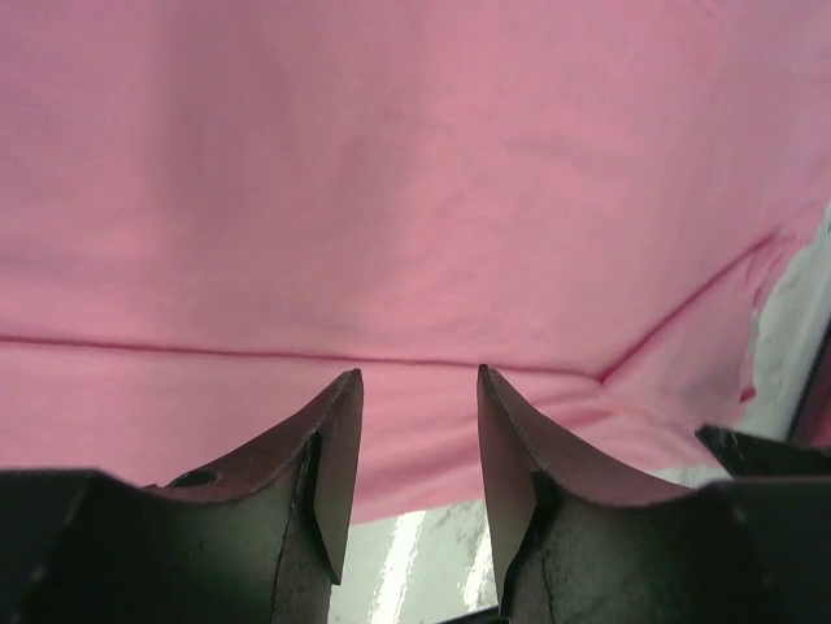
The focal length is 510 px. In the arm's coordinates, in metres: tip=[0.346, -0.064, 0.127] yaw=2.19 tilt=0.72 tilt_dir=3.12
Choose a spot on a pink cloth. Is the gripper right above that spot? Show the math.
Pink cloth: pixel (264, 198)
Spot straight below the gripper: (307, 286)
Gap right in the picture ≈ -0.017 m
Gap up in the picture ≈ 0.043 m
Picture right, in the arm's axes = (cos(yaw), sin(yaw)) = (cos(2.19), sin(2.19)) = (-0.580, 0.814)
Picture up, in the arm's axes = (-sin(yaw), cos(yaw)) = (-0.814, -0.580)
Move = gap right × picture right + gap up × picture up = -0.017 × (-0.580, 0.814) + 0.043 × (-0.814, -0.580) = (-0.025, -0.039) m
New position = tip + move = (0.346, -0.064) + (-0.025, -0.039) = (0.321, -0.103) m
Length of the move = √((-0.025)² + (-0.039)²) = 0.046 m
Lined up (within 0.02 m)? 0.046 ≥ 0.02, so no
